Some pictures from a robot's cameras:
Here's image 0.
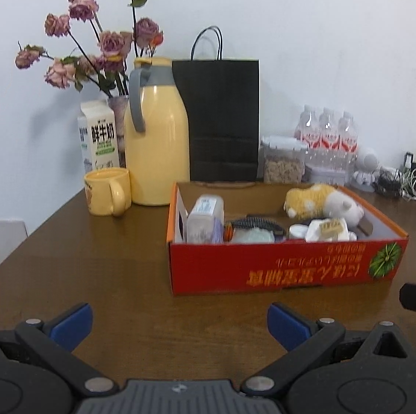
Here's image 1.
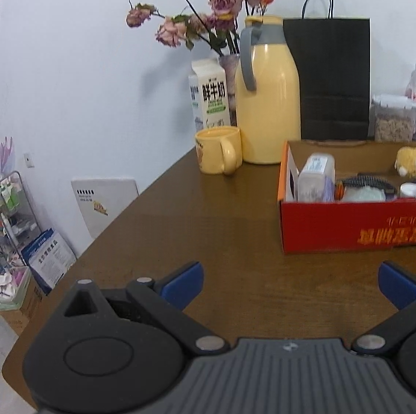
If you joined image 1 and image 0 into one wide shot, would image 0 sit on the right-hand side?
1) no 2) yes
2
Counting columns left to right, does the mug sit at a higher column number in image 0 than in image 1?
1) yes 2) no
2
